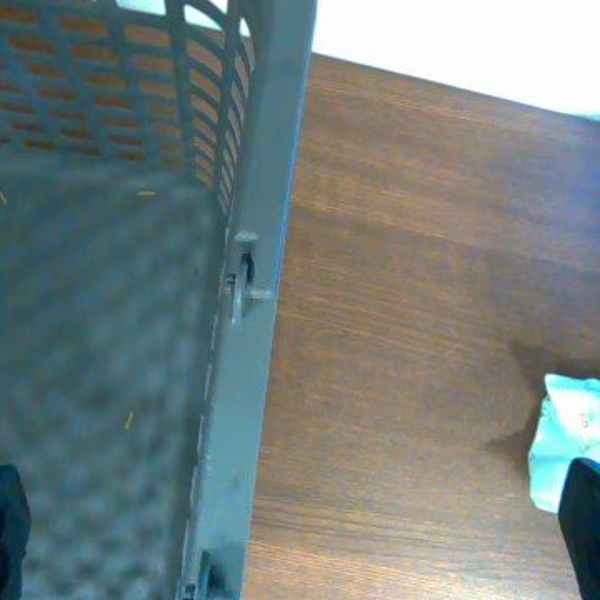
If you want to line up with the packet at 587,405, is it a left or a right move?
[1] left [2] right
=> [2]
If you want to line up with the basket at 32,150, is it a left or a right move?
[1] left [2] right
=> [1]
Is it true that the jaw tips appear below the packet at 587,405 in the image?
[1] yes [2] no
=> [1]
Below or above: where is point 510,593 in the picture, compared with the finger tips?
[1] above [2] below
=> [2]
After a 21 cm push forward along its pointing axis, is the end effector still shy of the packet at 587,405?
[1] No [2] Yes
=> [2]
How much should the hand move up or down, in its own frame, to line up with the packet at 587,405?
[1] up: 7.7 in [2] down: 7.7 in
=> [2]
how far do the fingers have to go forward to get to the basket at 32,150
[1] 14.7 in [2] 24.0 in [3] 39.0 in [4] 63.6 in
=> [1]
